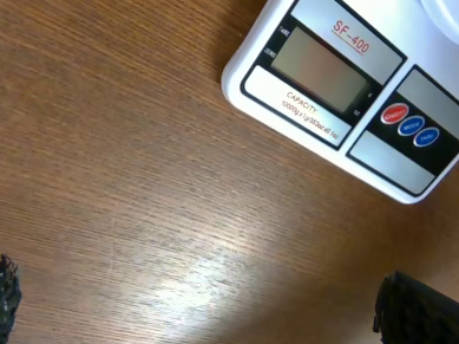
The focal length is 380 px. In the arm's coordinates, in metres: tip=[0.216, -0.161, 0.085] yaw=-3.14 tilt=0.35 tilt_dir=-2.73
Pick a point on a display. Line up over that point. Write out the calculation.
Display: pixel (305, 62)
Going straight down, the gripper lands at: (136, 161)
Gap right in the picture ≈ 0.075 m
Gap up in the picture ≈ 0.047 m
Picture right, in the arm's axes = (cos(yaw), sin(yaw)) = (cos(-3.14), sin(-3.14)) = (-1.000, -0.002)
Picture up, in the arm's axes = (-sin(yaw), cos(yaw)) = (0.002, -1.000)
Move = gap right × picture right + gap up × picture up = 0.075 × (-1.000, -0.002) + 0.047 × (0.002, -1.000) = (-0.075, -0.047) m
New position = tip + move = (0.216, -0.161) + (-0.075, -0.047) = (0.141, -0.208) m
Distance to move = √((-0.075)² + (-0.047)²) = 0.089 m
Already lined up (within 0.02 m)? 0.089 ≥ 0.02, so no
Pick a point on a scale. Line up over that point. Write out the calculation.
Scale: pixel (371, 70)
Going straight down, the gripper lands at: (136, 161)
Gap right in the picture ≈ 0.111 m
Gap up in the picture ≈ 0.043 m
Picture right, in the arm's axes = (cos(yaw), sin(yaw)) = (cos(-3.14), sin(-3.14)) = (-1.000, -0.002)
Picture up, in the arm's axes = (-sin(yaw), cos(yaw)) = (0.002, -1.000)
Move = gap right × picture right + gap up × picture up = 0.111 × (-1.000, -0.002) + 0.043 × (0.002, -1.000) = (-0.111, -0.043) m
New position = tip + move = (0.216, -0.161) + (-0.111, -0.043) = (0.105, -0.204) m
Distance to move = √((-0.111)² + (-0.043)²) = 0.119 m
Already lined up (within 0.02 m)? 0.119 ≥ 0.02, so no
